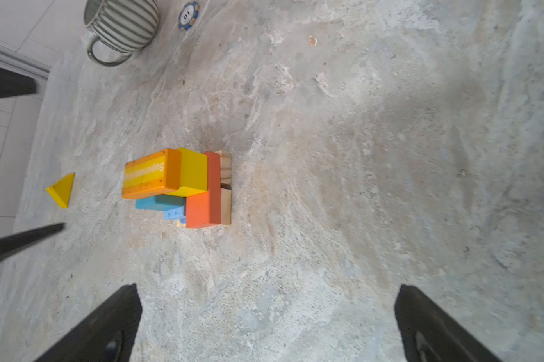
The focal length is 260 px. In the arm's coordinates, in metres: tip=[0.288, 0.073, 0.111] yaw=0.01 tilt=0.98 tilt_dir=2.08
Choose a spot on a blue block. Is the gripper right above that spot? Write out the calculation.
Blue block: at (163, 202)
Spot straight below the gripper: (352, 279)
Error right in the image ≈ -0.136 m
Error up in the image ≈ 0.053 m
Image right, in the arm's axes = (cos(yaw), sin(yaw)) = (cos(0.01), sin(0.01)) = (1.000, 0.010)
Image up, in the arm's axes = (-sin(yaw), cos(yaw)) = (-0.010, 1.000)
Move = error right · image right + error up · image up = -0.136 · (1.000, 0.010) + 0.053 · (-0.010, 1.000) = (-0.137, 0.052) m
New position = tip + move = (0.288, 0.073) + (-0.137, 0.052) = (0.151, 0.125) m
Distance to move = √((-0.137)² + 0.052²) = 0.147 m
Lined up (within 0.02 m)? 0.147 ≥ 0.02, so no
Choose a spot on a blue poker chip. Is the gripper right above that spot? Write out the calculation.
Blue poker chip: at (186, 20)
Spot straight below the gripper: (352, 279)
Error right in the image ≈ -0.185 m
Error up in the image ≈ 0.295 m
Image right, in the arm's axes = (cos(yaw), sin(yaw)) = (cos(0.01), sin(0.01)) = (1.000, 0.010)
Image up, in the arm's axes = (-sin(yaw), cos(yaw)) = (-0.010, 1.000)
Move = error right · image right + error up · image up = -0.185 · (1.000, 0.010) + 0.295 · (-0.010, 1.000) = (-0.188, 0.293) m
New position = tip + move = (0.288, 0.073) + (-0.188, 0.293) = (0.100, 0.366) m
Distance to move = √((-0.188)² + 0.293²) = 0.348 m
Lined up (within 0.02 m)? 0.348 ≥ 0.02, so no
